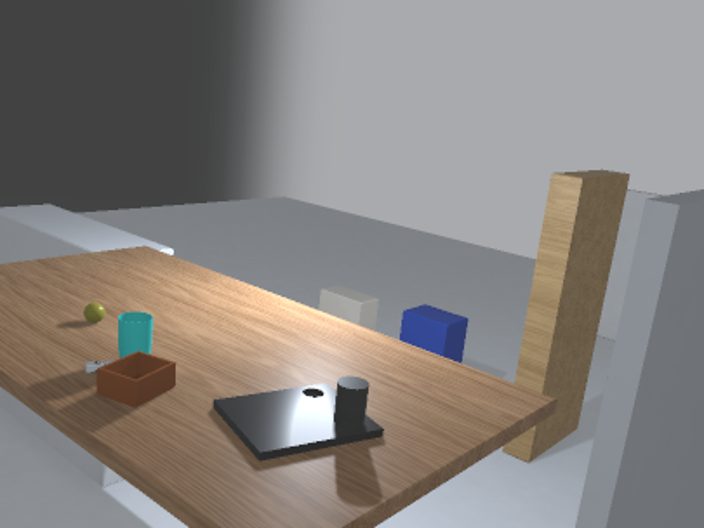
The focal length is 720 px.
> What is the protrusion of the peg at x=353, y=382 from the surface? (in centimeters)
6.2
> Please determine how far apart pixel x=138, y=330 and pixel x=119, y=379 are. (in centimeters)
13.3
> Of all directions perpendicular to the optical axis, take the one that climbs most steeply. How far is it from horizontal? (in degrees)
76
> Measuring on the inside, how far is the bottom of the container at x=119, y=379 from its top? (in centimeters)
3.8
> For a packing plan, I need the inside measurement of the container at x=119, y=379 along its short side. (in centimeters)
6.7
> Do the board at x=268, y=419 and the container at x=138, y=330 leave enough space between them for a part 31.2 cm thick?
no
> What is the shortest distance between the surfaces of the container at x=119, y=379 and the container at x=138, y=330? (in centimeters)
2.8
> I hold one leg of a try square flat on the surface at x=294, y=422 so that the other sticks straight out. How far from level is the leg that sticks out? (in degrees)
90
